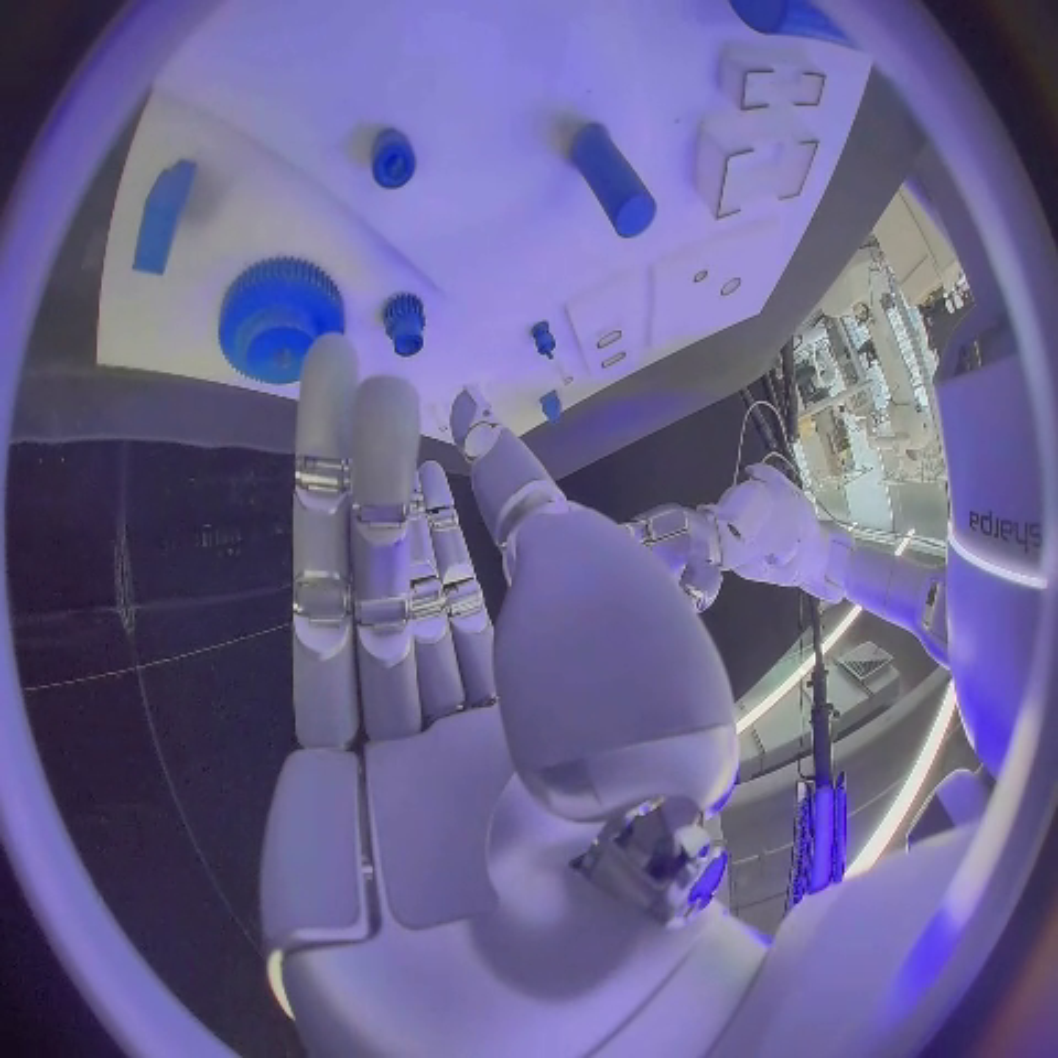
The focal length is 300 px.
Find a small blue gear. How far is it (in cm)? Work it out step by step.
Pixel: (406, 318)
Edge pixels: (404, 294), (404, 355)
Size in the image = 355 - 294 = 61 px
Actual size ~ 2.7 cm
Distance = focal length * actual size / size in the image = 300 * 2.7 / 61 = 13.3 cm
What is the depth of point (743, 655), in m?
1.01
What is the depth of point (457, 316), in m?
0.16
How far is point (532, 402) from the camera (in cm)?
30.4
